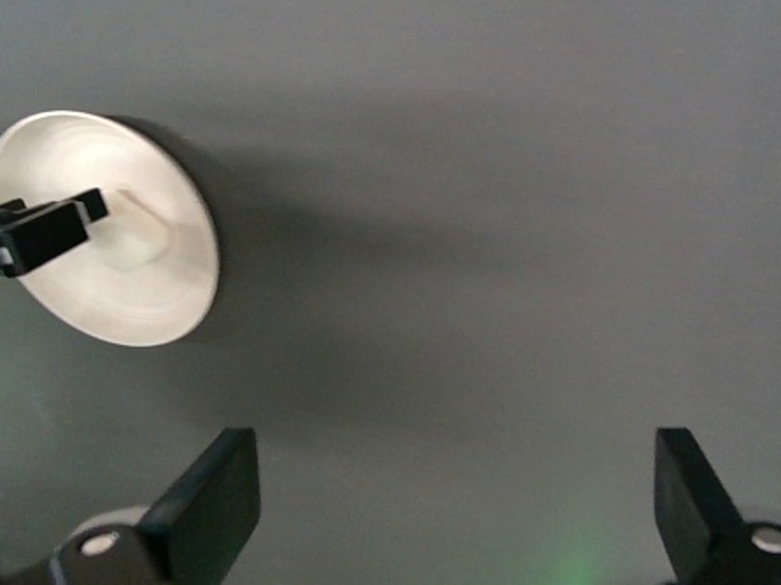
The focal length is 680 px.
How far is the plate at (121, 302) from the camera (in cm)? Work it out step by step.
Real size ~ 19.7 cm
Edge pixels: (53, 111), (159, 344)
Size in the image = sqrt((159 - 53)**2 + (344 - 111)**2) = 256 px
Distance from the camera = focal length * real size / size in the image = 680 * 19.7 / 256 = 52.3 cm
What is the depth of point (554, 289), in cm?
48.6
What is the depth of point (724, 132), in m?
0.420
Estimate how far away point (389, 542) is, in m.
0.619
